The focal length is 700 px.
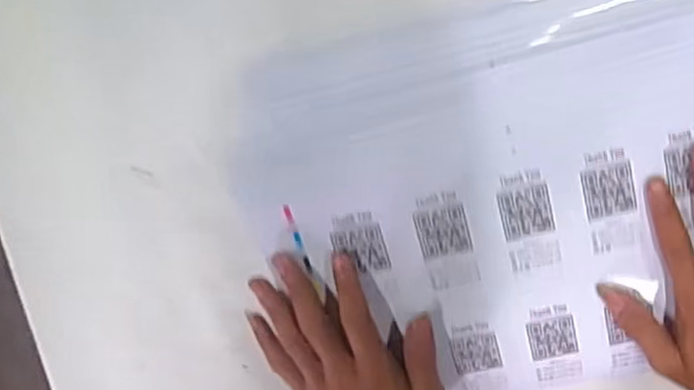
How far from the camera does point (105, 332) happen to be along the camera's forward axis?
0.580 meters

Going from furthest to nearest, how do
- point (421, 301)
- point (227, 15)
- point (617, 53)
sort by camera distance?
point (227, 15) → point (421, 301) → point (617, 53)

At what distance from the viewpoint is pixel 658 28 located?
405 millimetres

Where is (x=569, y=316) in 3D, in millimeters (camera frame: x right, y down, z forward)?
(151, 83, 457)

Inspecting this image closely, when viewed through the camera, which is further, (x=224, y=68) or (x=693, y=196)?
(x=224, y=68)

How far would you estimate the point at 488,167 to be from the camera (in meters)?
0.430

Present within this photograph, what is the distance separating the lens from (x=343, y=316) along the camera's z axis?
17.92 inches

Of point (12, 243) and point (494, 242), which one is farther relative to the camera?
point (12, 243)

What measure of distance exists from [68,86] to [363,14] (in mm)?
219

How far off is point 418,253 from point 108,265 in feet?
0.848

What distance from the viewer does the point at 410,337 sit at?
46.0 centimetres

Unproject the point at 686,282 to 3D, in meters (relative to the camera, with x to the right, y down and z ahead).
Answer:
(0.215, 0.055, 0.417)

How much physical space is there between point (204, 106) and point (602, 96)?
0.290m

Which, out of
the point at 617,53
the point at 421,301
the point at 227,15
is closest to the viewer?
the point at 617,53

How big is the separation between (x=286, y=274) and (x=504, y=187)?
149 mm

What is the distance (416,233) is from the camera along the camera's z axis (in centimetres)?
44.6

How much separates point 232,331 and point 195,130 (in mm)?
156

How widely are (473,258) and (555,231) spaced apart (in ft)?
0.182

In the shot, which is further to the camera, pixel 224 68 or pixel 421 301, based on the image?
pixel 224 68

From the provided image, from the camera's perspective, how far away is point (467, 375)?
19.28 inches

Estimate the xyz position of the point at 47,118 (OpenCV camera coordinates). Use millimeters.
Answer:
(-214, -55, 560)

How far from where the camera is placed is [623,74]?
412mm

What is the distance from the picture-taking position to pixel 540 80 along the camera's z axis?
1.368 ft
